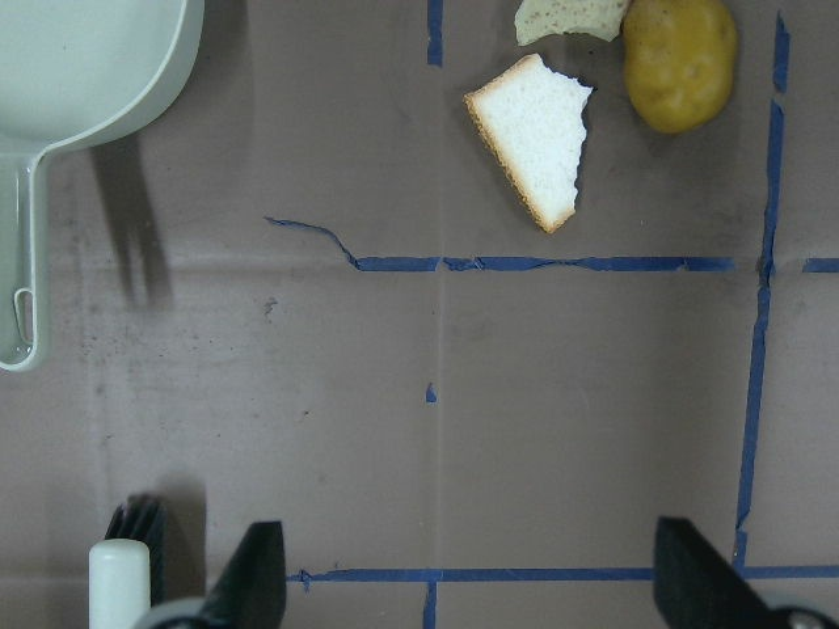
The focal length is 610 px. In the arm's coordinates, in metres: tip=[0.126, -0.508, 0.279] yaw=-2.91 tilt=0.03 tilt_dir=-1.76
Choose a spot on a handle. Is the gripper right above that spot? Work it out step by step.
Handle: pixel (24, 308)
Spot straight below the gripper: (435, 361)
Error right in the image ~ -0.252 m
Error up in the image ~ 0.049 m
Image right, in the arm's axes = (cos(yaw), sin(yaw)) = (cos(-2.91), sin(-2.91)) = (-0.973, -0.230)
Image up, in the arm's axes = (-sin(yaw), cos(yaw)) = (0.230, -0.973)
Move = error right * image right + error up * image up = -0.252 * (-0.973, -0.230) + 0.049 * (0.230, -0.973) = (0.256, 0.010) m
Target = tip + move = (0.126, -0.508) + (0.256, 0.010) = (0.382, -0.498) m
Length of the move = sqrt(0.256**2 + 0.010**2) = 0.256 m
Lined up (within 0.02 m)? 0.256 >= 0.02, so no
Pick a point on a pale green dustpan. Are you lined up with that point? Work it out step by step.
Pale green dustpan: pixel (92, 68)
Spot straight below the gripper: (435, 361)
Error right in the image ~ -0.228 m
Error up in the image ~ 0.207 m
Image right, in the arm's axes = (cos(yaw), sin(yaw)) = (cos(-2.91), sin(-2.91)) = (-0.973, -0.230)
Image up, in the arm's axes = (-sin(yaw), cos(yaw)) = (0.230, -0.973)
Move = error right * image right + error up * image up = -0.228 * (-0.973, -0.230) + 0.207 * (0.230, -0.973) = (0.269, -0.149) m
Target = tip + move = (0.126, -0.508) + (0.269, -0.149) = (0.395, -0.657) m
Length of the move = sqrt(0.269**2 + (-0.149)**2) = 0.308 m
Lined up (within 0.02 m)? 0.308 >= 0.02, so no
